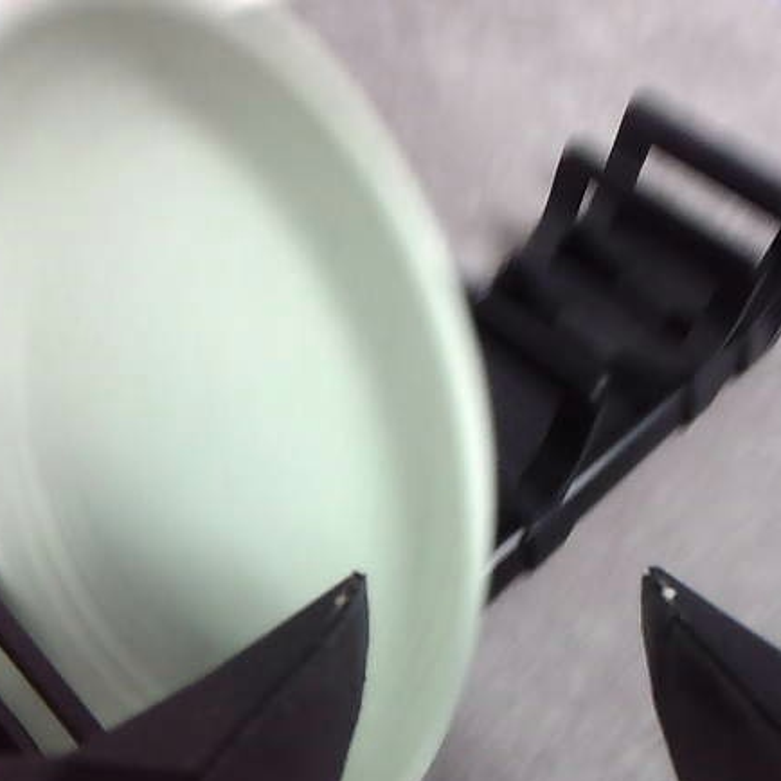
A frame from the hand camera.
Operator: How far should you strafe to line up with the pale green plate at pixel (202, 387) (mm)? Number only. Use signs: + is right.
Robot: -77
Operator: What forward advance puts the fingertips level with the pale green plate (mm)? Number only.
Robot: 84
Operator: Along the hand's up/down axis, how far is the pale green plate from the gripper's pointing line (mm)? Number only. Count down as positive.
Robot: -10
